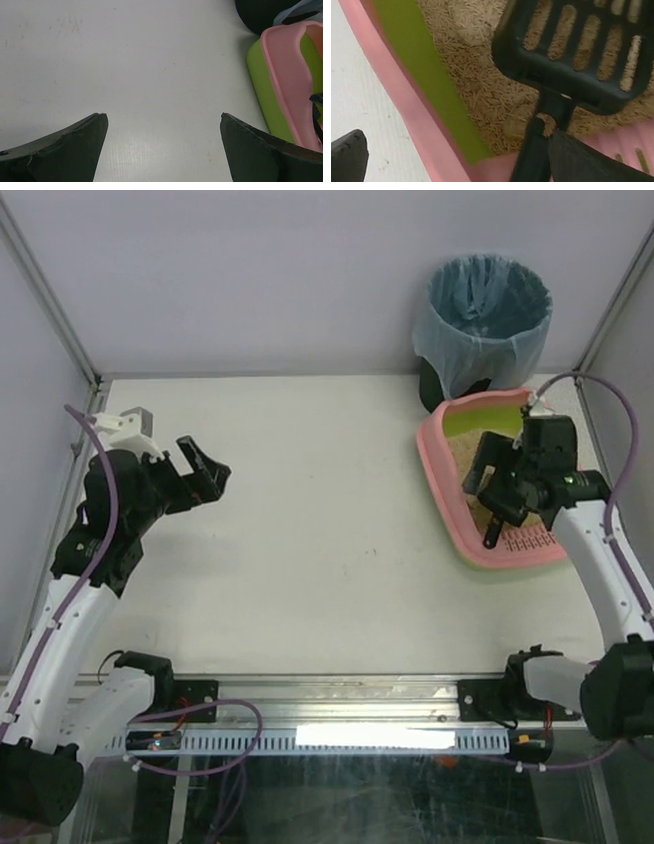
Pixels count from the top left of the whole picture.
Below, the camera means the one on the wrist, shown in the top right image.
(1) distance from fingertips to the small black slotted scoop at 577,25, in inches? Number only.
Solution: 4.2
